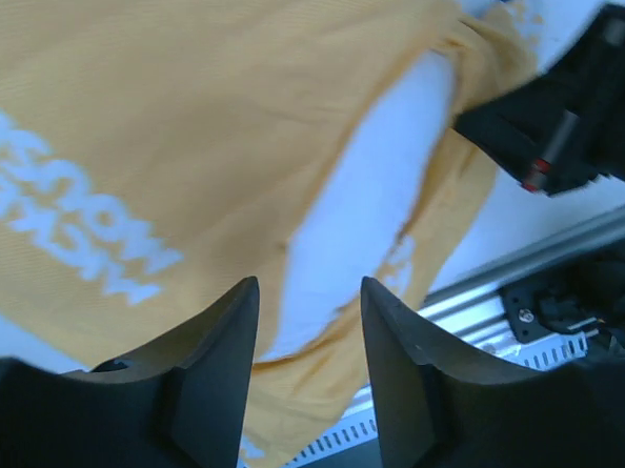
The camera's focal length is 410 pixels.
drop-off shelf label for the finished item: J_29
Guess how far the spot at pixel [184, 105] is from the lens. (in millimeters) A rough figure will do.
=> 233 millimeters
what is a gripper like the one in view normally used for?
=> grabbing and holding things
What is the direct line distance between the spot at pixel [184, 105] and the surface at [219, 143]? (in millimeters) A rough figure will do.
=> 28 millimeters
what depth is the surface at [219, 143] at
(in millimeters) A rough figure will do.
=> 246 millimeters
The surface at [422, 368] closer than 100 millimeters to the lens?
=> Yes
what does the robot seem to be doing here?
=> handling a tan cloth
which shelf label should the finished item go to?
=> J_29
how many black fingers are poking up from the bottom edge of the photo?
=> there are two black fingers at the bottom edge.
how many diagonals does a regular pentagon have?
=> five
